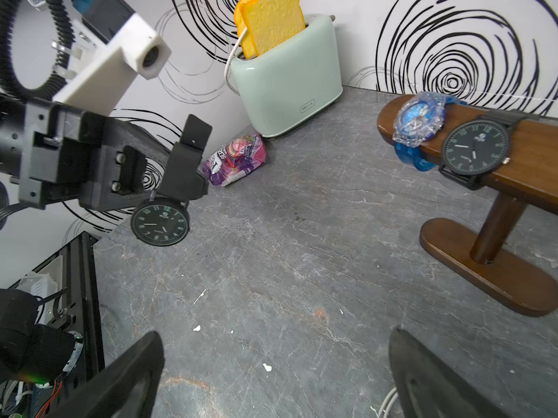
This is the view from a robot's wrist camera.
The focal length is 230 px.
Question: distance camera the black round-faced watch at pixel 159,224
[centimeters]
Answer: 17.7 cm

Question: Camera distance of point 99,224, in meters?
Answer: 0.594 m

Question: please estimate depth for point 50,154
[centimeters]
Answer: 14.4 cm

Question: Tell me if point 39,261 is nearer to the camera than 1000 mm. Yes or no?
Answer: yes

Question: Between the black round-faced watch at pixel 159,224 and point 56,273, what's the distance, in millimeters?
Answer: 530 mm

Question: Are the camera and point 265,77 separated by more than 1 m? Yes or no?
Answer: no

